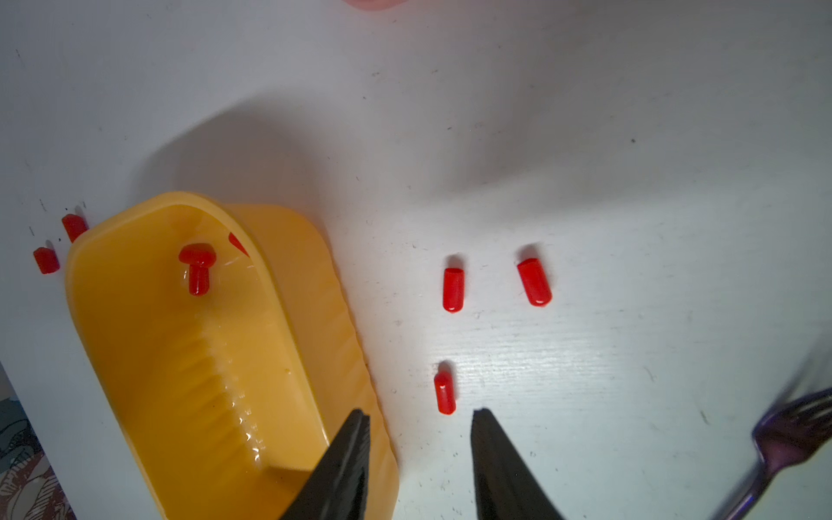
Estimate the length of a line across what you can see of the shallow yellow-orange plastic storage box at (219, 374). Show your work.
Actual span ≈ 15.8 cm
Opposite edges: (113, 410), (354, 330)
Span in pixels = √((354 − 113)² + (410 − 330)²) = 254 px
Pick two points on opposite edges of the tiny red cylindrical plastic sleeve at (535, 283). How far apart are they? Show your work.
Actual span ≈ 2.4 cm
Opposite edges: (527, 259), (543, 306)
Span in pixels = √((543 − 527)² + (306 − 259)²) = 50 px
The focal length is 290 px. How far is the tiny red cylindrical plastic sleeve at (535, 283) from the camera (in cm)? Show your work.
Depth = focal length × actual span / span in pixels = 290 × 2.4 / 50 = 13.9 cm
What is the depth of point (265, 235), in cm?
13.5
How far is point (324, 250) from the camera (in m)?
0.183
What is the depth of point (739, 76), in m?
0.118
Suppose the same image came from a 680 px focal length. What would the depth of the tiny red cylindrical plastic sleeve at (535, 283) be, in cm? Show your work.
Depth = focal length × actual span / span in pixels = 680 × 2.4 / 50 = 32.6 cm
